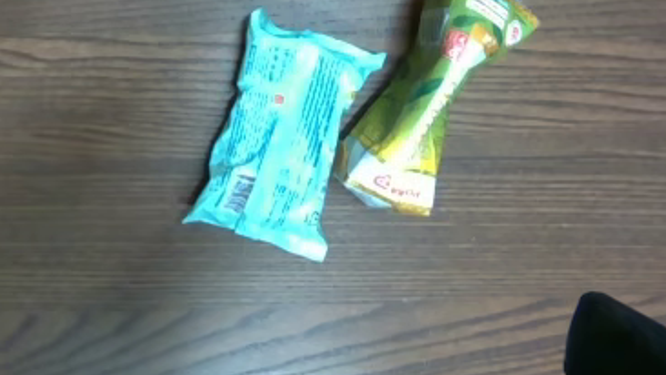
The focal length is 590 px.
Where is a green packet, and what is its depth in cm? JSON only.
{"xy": [477, 22], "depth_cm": 29.4}
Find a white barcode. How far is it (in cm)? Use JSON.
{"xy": [242, 186], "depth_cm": 32.9}
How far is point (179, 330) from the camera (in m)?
0.358
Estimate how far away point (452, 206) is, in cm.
36.5
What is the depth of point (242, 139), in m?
0.331
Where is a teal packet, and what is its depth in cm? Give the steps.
Location: (304, 75)
Endpoints: (254, 238), (320, 35)
Apparent size = sqrt((320 - 254)^2 + (238 - 35)^2) = 213 px
Physical size ≈ 12.0 cm
Distance = focal length * physical size / apparent size = 590 * 12.0 / 213 = 33.2 cm
